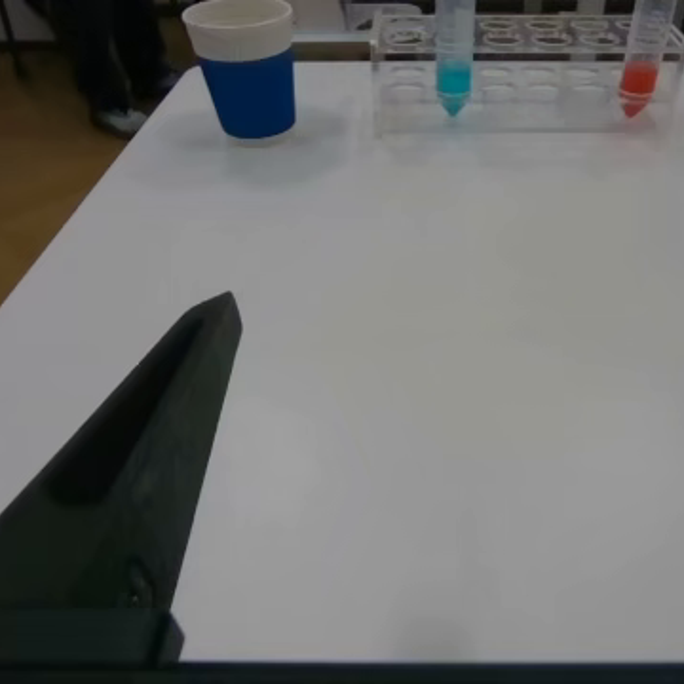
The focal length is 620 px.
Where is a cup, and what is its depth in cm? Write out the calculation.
Location: (242, 29)
Endpoints: (204, 73), (291, 70)
Size in the image = √((291 − 204)² + (73 − 70)²) = 87 px
True size ≈ 6.2 cm
Depth = focal length × true size / size in the image = 620 × 6.2 / 87 = 44.2 cm
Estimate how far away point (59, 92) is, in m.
2.39
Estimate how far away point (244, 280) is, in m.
0.36
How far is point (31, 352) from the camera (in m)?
0.32
